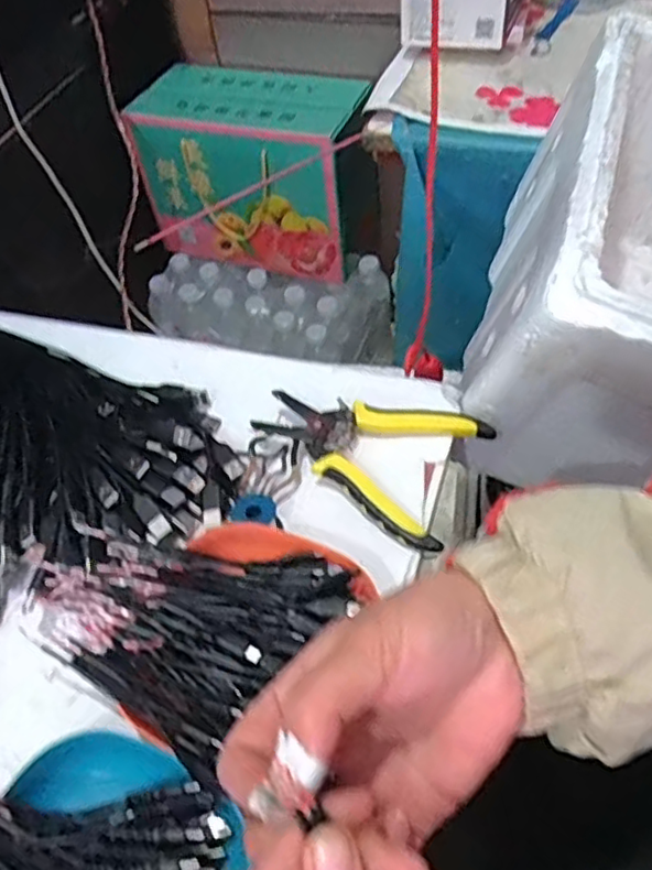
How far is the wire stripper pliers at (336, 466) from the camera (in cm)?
50.3
